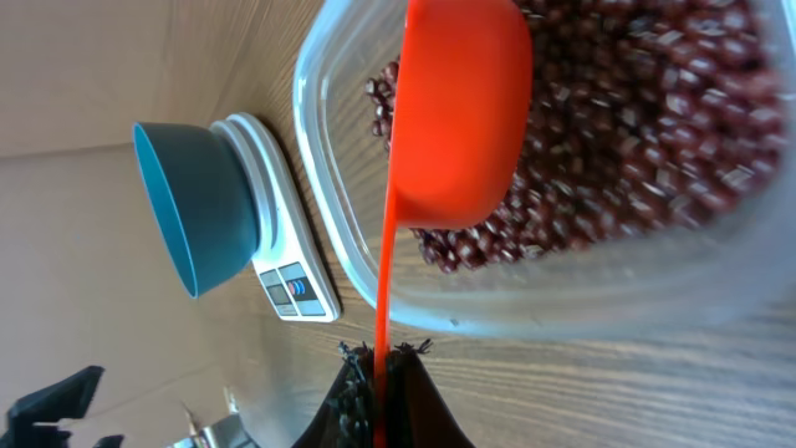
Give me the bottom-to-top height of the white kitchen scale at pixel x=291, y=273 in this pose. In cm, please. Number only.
3.6
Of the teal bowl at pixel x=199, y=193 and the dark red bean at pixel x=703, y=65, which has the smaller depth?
dark red bean
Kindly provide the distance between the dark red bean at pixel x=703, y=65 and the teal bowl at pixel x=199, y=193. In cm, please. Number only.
31.5
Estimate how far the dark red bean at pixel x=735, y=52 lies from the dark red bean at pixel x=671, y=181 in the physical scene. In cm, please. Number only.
3.2
